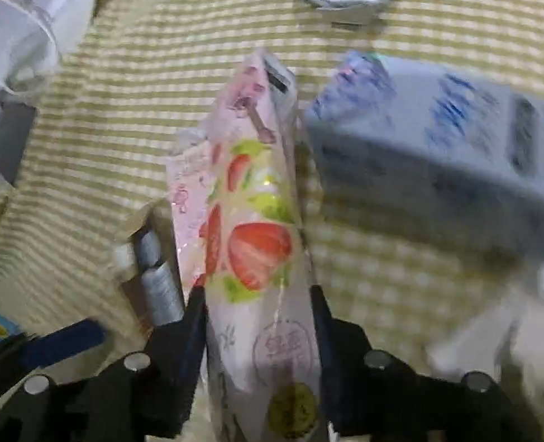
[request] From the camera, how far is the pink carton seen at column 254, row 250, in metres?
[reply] 0.097 metres.
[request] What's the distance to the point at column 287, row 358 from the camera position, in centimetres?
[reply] 8.5 centimetres.
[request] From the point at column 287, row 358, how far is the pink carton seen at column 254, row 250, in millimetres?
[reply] 31 millimetres.
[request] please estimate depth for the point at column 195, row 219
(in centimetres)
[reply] 14.1 centimetres.
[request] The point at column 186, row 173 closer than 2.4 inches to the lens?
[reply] No.
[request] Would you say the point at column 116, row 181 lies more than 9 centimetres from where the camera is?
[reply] Yes.
